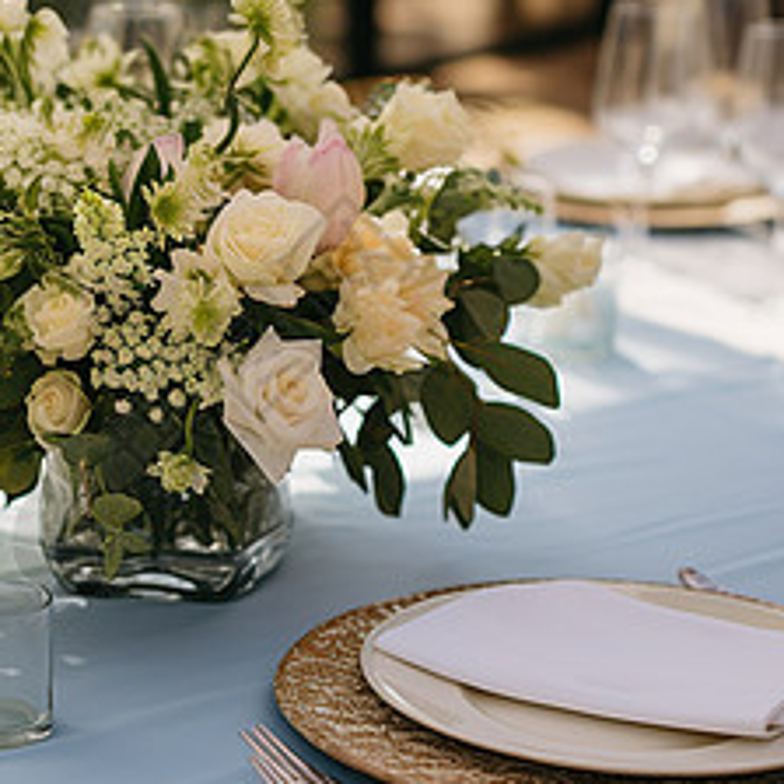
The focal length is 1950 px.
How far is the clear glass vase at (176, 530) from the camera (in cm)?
133.1
